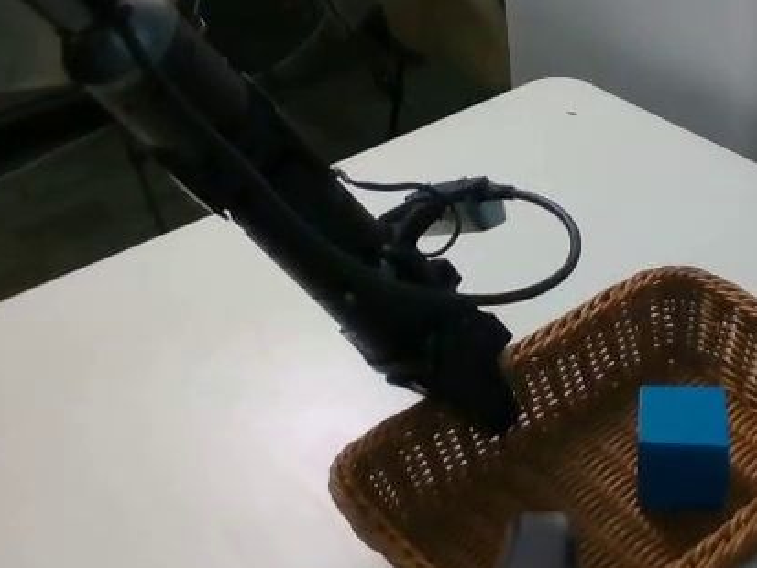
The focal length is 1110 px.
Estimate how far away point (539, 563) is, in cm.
10.3
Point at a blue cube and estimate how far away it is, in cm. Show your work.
Position in the image: (684, 446)
Opposite edges: (683, 385), (683, 510)
Size in the image = 510 - 385 = 125 px
True size ≈ 7.2 cm
Distance from the camera = focal length * true size / size in the image = 1110 * 7.2 / 125 = 63.9 cm
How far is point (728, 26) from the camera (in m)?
1.018
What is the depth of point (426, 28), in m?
2.200
